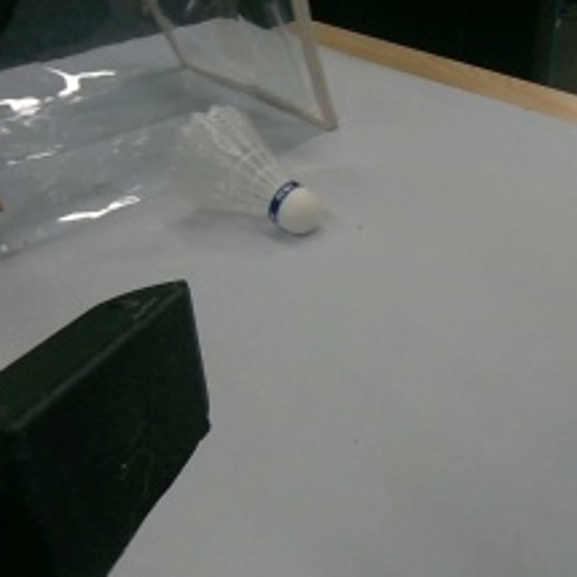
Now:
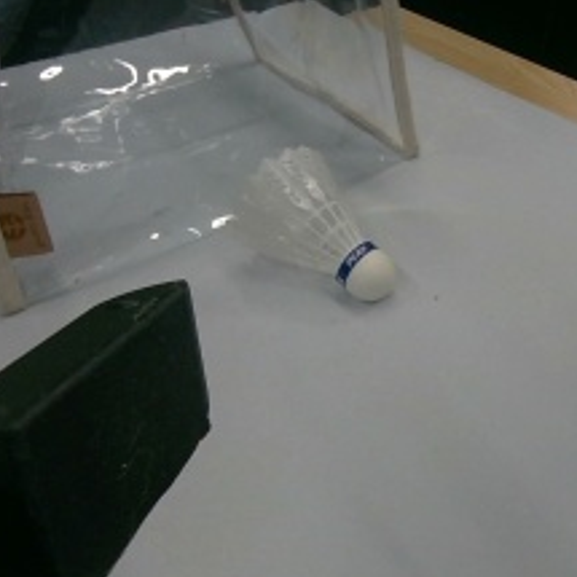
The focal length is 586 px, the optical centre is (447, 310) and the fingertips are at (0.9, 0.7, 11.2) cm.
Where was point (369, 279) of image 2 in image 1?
[298, 214]
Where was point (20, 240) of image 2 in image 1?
out of view
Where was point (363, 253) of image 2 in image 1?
[290, 190]
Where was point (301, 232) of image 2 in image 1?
[233, 176]
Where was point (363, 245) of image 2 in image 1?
[289, 183]
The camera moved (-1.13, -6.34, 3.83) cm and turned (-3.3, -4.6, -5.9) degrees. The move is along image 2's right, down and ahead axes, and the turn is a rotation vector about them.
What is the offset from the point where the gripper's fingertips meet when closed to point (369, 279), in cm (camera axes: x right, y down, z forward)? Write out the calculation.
Same point in image 1: (298, 214)
Lens distortion: small
With the camera's turn undone = (298, 214) rotated by (3.3, 4.6, 5.9) degrees = (358, 168)
Disparity in y = 168 − 279 = -111 px
Pixels from centre = 168 − 310 = -142 px
Depth = (focal length × move down − pixels from centre × move ahead) / disparity = (586 × (-6.34) − (-142) × 3.83) / (-111) = (-3715.24 − (-543.86)) / (-111) = -3171.38 / (-111) = 28.6 cm
Right of the camera = (x − centre x) × depth / focal length = (369 − 447) × 28.6 / 586 = -3.8 cm
Down from the camera = (y − centre y) × depth / focal length = (279 − 310) × 28.6 / 586 = -1.5 cm
Offset = (right, down, depth) − fingertips = (-3.8, -1.5, 28.6) − (0.9, 0.7, 11.2) = (-4.7, -2.2, 17.4) cm
Between the fingers? no
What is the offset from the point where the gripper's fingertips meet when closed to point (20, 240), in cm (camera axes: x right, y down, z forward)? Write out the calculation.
Same point in image 1: out of view, so can't triangulate
Depth ≈ 26.5 cm
Right of the camera ≈ -19.5 cm
Down from the camera ≈ -3.2 cm
Offset = (right, down, depth) − fingertips = (-19.5, -3.2, 26.5) − (0.9, 0.7, 11.2) = (-20.4, -3.9, 15.3) cm
Between the fingers? no
